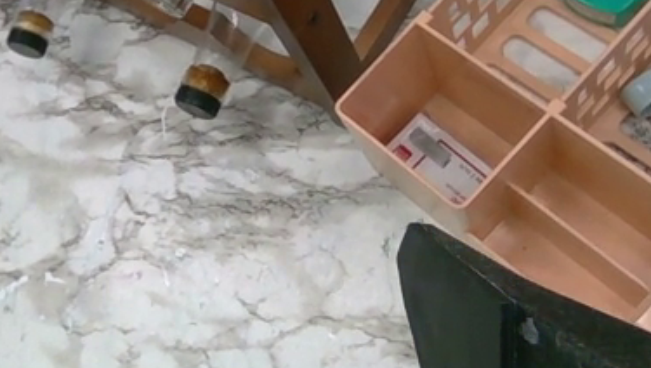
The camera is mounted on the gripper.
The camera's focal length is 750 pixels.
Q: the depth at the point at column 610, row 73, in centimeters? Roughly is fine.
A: 39 cm
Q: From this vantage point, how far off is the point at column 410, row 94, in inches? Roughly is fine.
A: 17 in
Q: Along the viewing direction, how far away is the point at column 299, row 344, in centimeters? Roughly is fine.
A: 45 cm
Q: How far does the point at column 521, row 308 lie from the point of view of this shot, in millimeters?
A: 102 mm
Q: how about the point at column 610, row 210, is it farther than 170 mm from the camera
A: yes
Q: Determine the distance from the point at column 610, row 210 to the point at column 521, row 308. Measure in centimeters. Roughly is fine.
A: 33 cm
